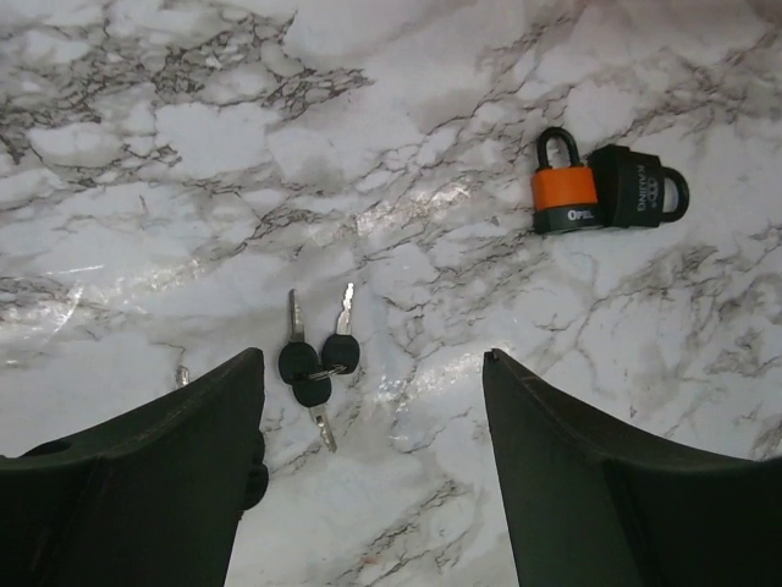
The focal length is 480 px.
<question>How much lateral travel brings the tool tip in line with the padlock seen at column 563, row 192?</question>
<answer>Estimate: 11.8 cm to the right.</answer>
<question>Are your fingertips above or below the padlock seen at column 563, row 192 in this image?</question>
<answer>The fingertips appear below the padlock seen at column 563, row 192 in the image.</answer>
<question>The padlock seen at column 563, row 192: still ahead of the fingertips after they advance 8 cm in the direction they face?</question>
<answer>Yes</answer>
